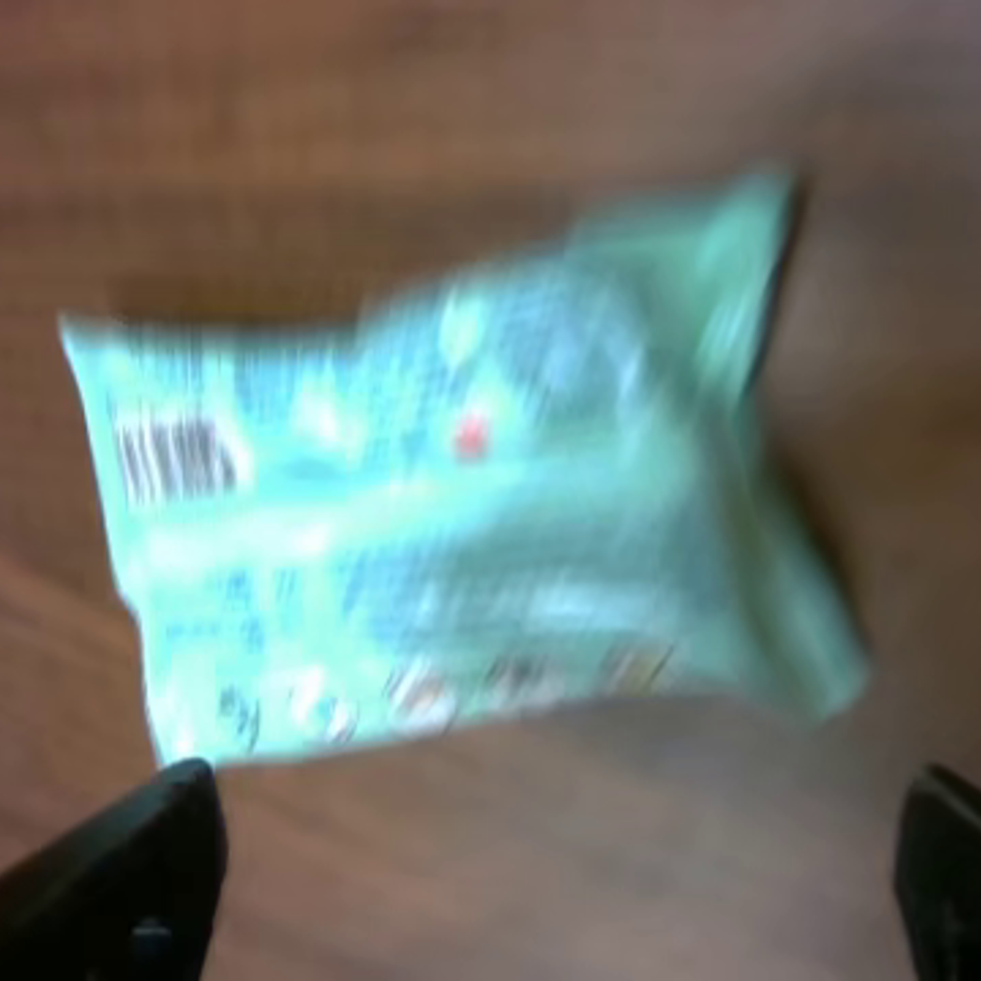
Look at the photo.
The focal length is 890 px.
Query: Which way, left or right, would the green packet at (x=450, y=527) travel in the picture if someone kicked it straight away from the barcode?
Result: Right
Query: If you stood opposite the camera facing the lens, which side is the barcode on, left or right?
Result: Right
